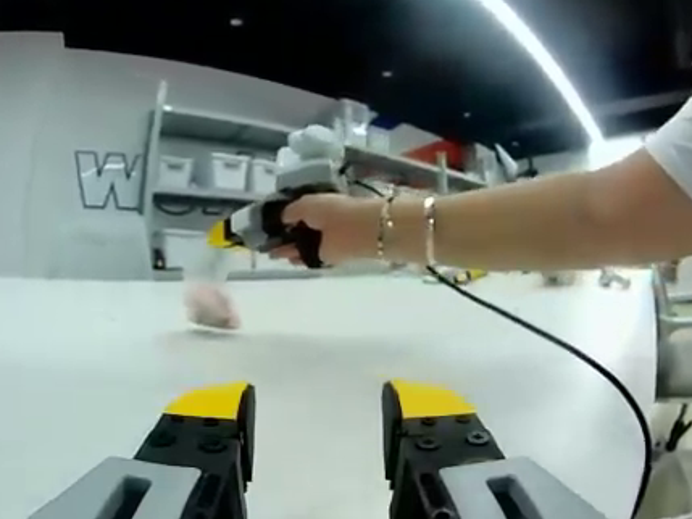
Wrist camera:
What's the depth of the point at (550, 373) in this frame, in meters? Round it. roughly 0.25 m
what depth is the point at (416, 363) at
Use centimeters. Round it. roughly 32 cm
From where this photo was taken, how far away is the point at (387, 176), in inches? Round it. roughly 149 in
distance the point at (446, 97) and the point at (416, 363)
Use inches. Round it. roughly 152 in
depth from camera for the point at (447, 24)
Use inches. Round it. roughly 87 in
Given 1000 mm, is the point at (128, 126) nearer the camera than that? no
